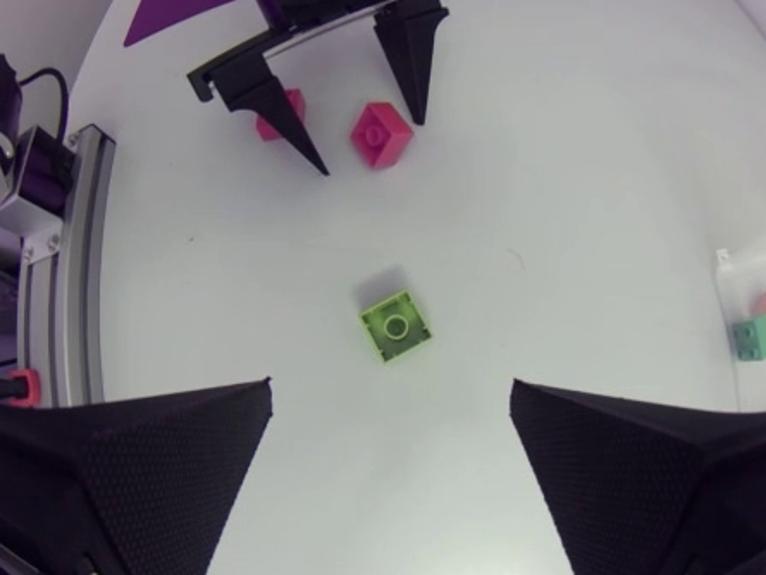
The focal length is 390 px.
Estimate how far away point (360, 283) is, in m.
0.243
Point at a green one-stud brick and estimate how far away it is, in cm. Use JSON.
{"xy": [395, 321], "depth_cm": 22.2}
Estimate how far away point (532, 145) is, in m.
0.259
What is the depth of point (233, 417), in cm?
7.6
